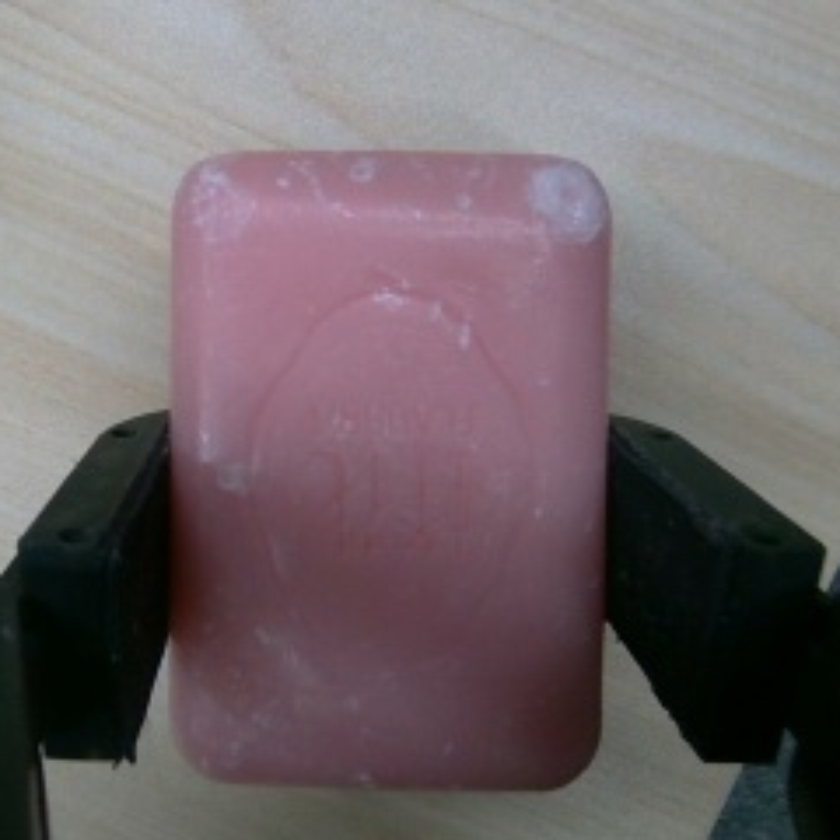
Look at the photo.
- how wide would u say the pink soap bar at (386, 411) is
Measure in cm. Just the number.
= 4.5
- What's the distance to the pink soap bar at (386, 411) from the camera position? Measure in cm. Just the number.
= 7.5
- What is the longest dimension of the pink soap bar at (386, 411)? Measure in cm. Just the number.
= 6.5
